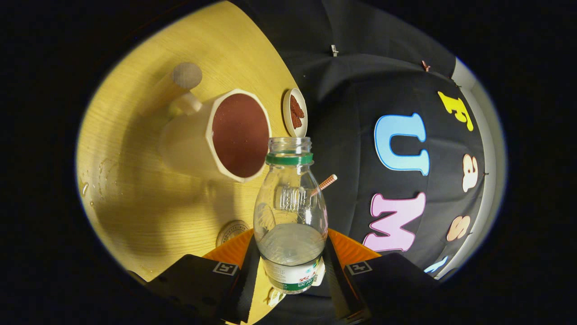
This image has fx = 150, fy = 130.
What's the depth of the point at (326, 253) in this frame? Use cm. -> The depth is 9.7 cm.
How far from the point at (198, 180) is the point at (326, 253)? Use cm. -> Estimated: 19.3 cm.
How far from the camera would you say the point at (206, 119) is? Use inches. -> Roughly 3.7 in from the viewpoint.
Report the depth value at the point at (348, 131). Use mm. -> Maybe 602 mm.
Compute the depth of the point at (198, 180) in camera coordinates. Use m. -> Maybe 0.183 m.
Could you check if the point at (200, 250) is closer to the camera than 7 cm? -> No.
